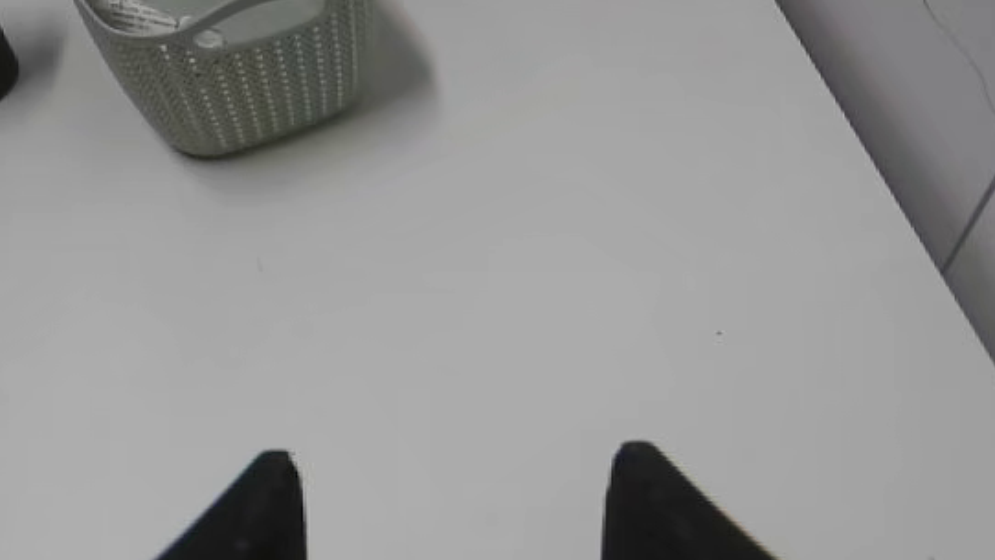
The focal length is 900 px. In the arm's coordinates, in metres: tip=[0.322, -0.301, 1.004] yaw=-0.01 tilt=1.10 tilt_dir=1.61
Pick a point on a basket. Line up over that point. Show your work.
Basket: at (301, 28)
Spot straight below the gripper: below the image
Error right in the image ≈ -0.083 m
Error up in the image ≈ 0.341 m
Image right, in the arm's axes = (cos(yaw), sin(yaw)) = (cos(-0.01), sin(-0.01)) = (1.000, -0.010)
Image up, in the arm's axes = (-sin(yaw), cos(yaw)) = (0.010, 1.000)
Move = error right × image right + error up × image up = -0.083 × (1.000, -0.010) + 0.341 × (0.010, 1.000) = (-0.080, 0.342) m
Target = tip + move = (0.322, -0.301) + (-0.080, 0.342) = (0.242, 0.041) m
Distance to move = √((-0.080)² + 0.342²) = 0.351 m
Lined up already (within 0.02 m)? 0.351 ≥ 0.02, so no
